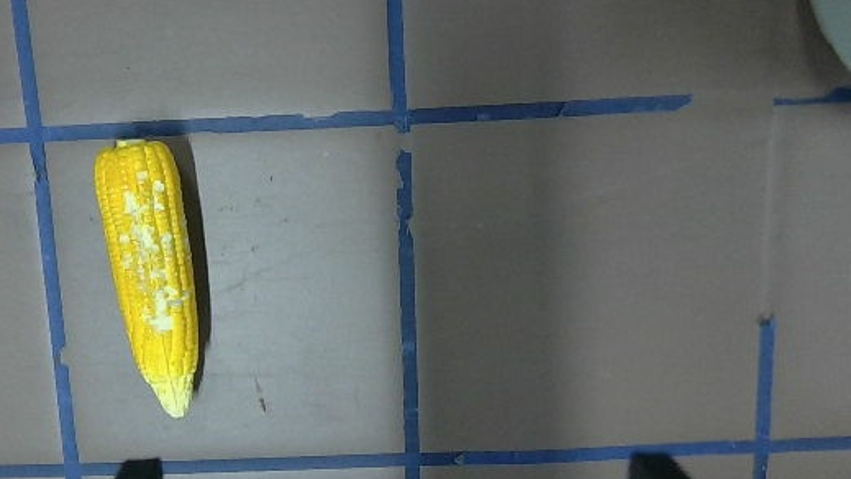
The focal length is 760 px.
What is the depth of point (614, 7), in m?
0.470
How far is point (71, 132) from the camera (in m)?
0.493
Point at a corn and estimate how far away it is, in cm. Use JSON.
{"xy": [138, 182], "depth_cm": 45.1}
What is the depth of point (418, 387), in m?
0.517
